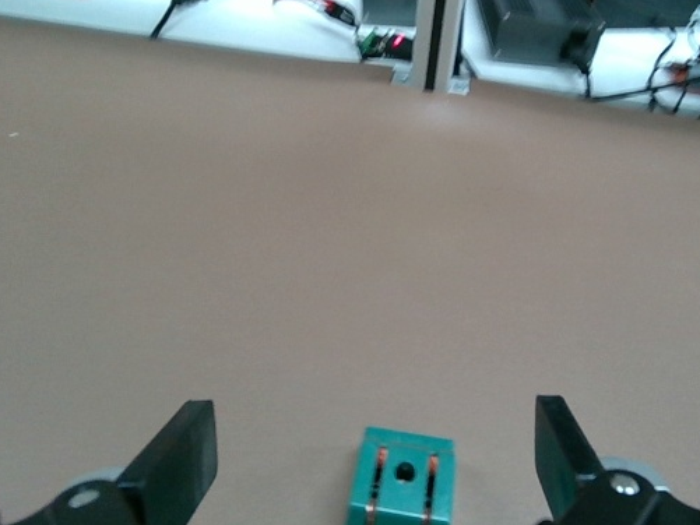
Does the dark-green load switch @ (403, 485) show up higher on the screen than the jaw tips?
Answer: No.
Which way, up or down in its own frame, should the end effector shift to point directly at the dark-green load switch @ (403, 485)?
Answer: Down.
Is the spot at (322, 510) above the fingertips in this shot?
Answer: No.
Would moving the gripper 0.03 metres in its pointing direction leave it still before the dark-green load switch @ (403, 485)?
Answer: Yes.
